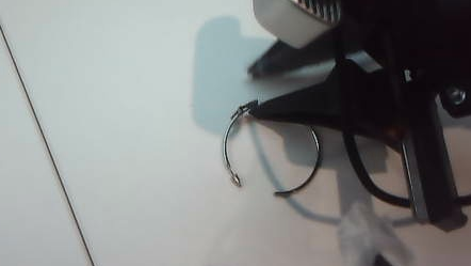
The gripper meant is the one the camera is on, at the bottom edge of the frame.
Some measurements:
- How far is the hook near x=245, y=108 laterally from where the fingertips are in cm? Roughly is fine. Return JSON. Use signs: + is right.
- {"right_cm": 3}
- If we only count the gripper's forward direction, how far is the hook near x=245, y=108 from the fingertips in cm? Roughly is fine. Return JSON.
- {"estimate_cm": 17}
